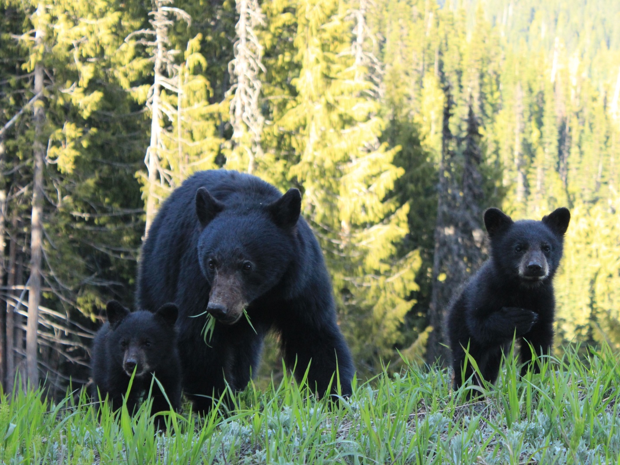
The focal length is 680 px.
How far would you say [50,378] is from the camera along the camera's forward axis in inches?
808

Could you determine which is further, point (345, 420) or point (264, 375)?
point (264, 375)

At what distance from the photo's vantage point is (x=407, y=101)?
70041mm

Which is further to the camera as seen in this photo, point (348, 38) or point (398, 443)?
point (348, 38)

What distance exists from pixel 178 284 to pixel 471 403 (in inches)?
99.9

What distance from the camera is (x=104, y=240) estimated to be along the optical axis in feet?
70.5

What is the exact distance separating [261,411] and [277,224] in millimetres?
1571

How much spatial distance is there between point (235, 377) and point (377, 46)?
73467 millimetres

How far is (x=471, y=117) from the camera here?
25363 millimetres

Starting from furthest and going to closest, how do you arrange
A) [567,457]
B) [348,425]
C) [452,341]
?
[452,341] → [348,425] → [567,457]

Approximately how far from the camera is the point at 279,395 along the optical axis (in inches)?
158

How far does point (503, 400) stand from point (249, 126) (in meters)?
16.8

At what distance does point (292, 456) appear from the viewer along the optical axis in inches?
116

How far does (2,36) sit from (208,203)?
53.2 ft

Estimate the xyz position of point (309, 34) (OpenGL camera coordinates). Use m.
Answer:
(-0.02, 6.24, -21.55)

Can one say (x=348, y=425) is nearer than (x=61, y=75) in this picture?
Yes

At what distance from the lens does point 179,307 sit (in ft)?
16.7

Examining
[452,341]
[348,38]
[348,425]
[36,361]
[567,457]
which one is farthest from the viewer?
[348,38]

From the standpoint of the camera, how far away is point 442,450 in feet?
9.12

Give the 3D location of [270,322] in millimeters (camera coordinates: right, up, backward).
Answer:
(-302, -697, -5281)

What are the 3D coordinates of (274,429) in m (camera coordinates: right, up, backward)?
(-0.17, -0.95, -3.31)

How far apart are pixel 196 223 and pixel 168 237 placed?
1.92ft

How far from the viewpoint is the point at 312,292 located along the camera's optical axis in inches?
199
